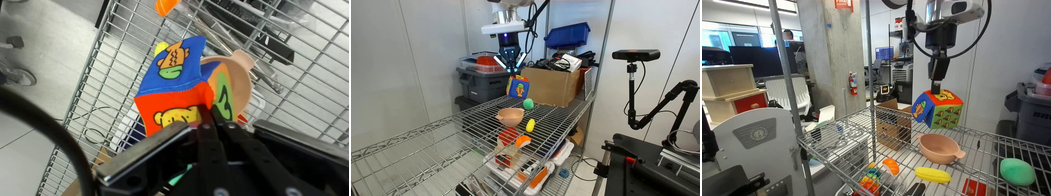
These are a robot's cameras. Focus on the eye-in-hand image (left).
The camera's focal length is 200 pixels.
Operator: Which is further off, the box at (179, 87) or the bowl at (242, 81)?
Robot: bowl
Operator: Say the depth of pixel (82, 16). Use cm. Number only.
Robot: 107.7
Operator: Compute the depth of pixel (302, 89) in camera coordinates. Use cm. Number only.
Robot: 105.0
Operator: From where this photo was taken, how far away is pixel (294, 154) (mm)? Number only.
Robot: 105
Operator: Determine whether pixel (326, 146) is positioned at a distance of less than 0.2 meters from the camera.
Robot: Yes
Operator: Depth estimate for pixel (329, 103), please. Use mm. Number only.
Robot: 1054
